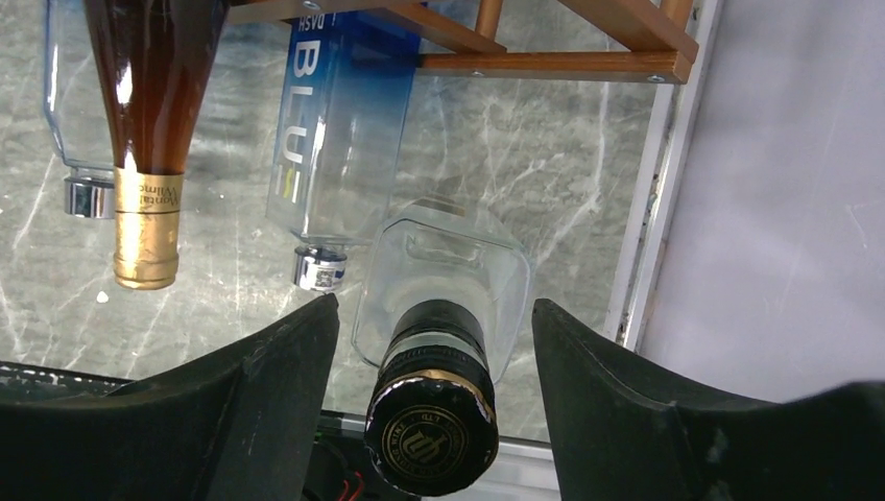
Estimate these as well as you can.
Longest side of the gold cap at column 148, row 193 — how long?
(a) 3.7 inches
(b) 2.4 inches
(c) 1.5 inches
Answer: (b) 2.4 inches
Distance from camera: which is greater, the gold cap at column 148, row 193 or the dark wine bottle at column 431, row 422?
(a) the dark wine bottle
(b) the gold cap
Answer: (b) the gold cap
